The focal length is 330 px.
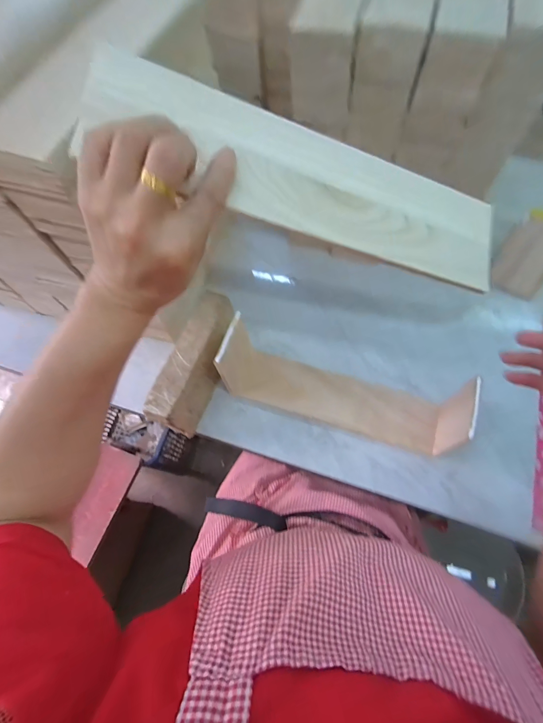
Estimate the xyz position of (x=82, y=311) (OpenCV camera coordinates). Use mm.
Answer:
(-144, -37, 259)

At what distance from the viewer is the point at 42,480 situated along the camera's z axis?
10.05 inches

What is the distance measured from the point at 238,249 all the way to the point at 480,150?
0.428 metres

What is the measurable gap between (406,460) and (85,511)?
68.7cm

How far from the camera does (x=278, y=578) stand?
9.02 inches

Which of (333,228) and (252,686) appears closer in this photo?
(252,686)

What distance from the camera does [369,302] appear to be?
60.0cm

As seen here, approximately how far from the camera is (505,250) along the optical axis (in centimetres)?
59.1

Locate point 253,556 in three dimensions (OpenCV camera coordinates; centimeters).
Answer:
(-1.4, 16.3, 25.8)

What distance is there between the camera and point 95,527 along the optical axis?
2.272ft

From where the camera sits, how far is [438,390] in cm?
51.9

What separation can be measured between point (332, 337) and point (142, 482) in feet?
3.105

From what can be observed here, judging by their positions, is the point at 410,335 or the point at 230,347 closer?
the point at 230,347

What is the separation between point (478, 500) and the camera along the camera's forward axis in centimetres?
44.9

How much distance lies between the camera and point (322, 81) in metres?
0.518

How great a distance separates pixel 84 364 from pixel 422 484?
0.458m

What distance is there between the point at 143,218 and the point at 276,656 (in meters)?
0.267

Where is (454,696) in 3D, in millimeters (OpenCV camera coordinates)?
(105, 191, 166)

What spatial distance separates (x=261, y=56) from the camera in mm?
623

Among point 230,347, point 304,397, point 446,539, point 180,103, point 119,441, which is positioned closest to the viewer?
point 180,103

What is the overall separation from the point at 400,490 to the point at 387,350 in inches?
9.28

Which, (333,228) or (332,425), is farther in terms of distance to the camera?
(332,425)

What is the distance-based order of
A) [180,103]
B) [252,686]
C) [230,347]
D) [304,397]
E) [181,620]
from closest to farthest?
[252,686]
[181,620]
[180,103]
[230,347]
[304,397]
